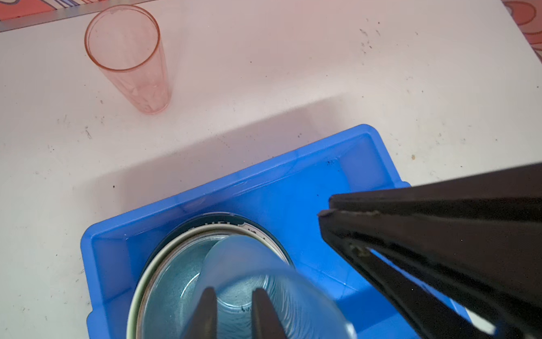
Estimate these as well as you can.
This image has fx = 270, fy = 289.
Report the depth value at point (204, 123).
41.8 cm

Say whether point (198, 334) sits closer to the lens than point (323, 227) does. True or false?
true

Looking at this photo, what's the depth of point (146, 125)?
40.0 cm

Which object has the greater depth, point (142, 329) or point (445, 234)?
point (142, 329)

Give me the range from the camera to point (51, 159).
36.3 cm

